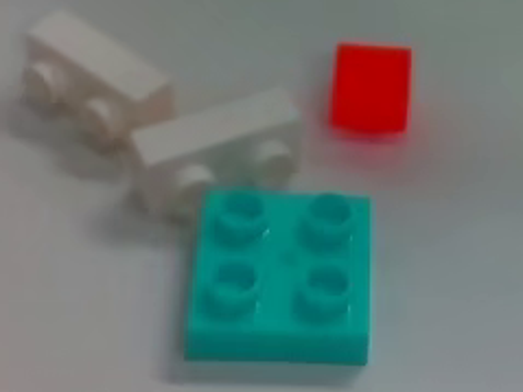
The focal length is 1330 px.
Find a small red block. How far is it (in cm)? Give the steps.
Location: (373, 75)
Endpoints: (367, 135), (374, 47)
Span in pixels = √((374 - 367)² + (135 - 47)²) = 88 px
Actual span ≈ 1.8 cm
Depth = focal length × actual span / span in pixels = 1330 × 1.8 / 88 = 27.2 cm
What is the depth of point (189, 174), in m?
0.25
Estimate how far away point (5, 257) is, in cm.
24.3
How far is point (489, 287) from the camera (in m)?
0.25
